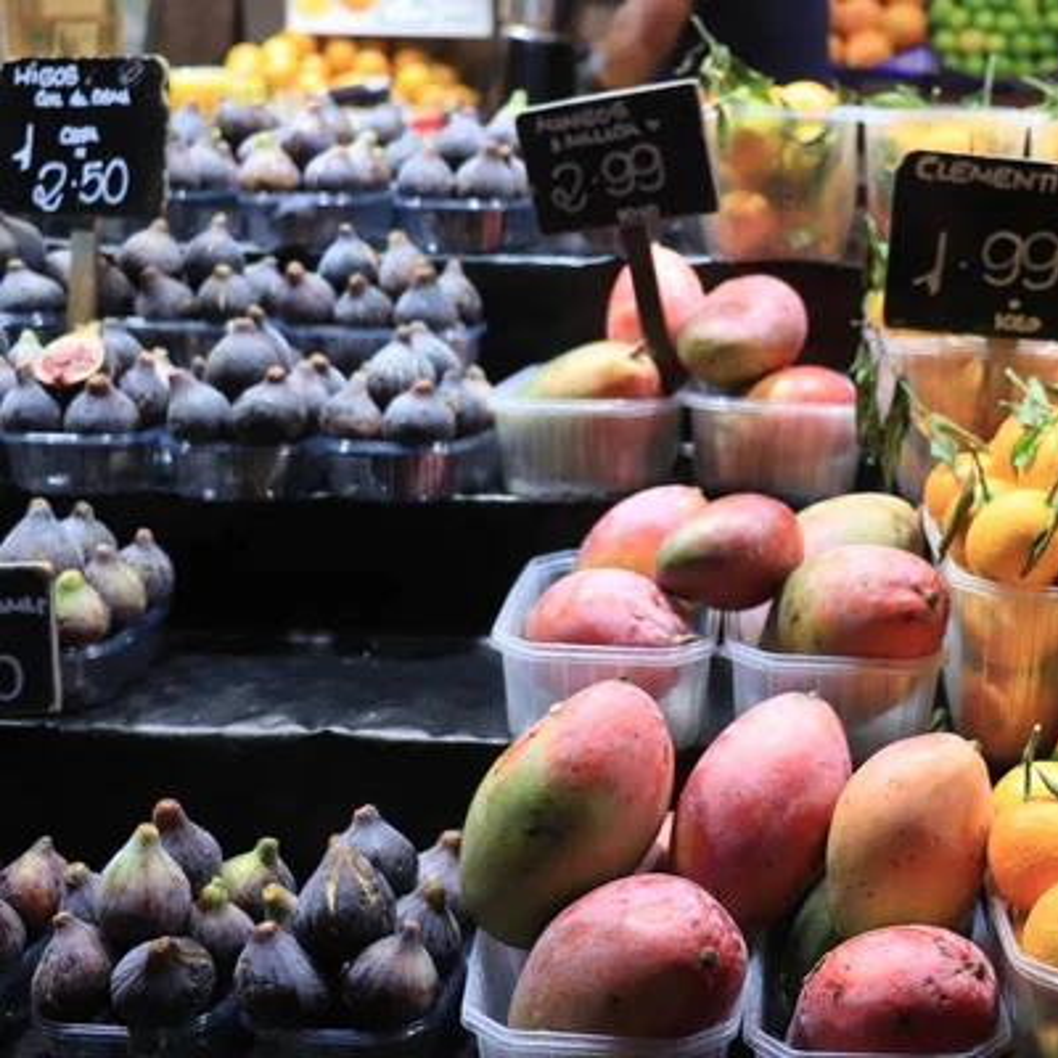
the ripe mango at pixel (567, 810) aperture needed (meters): 0.08
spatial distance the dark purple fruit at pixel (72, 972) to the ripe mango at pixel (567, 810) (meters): 0.27
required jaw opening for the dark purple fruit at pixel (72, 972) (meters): 0.05
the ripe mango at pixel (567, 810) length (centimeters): 14
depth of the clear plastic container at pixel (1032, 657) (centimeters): 121
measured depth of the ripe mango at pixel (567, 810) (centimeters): 110
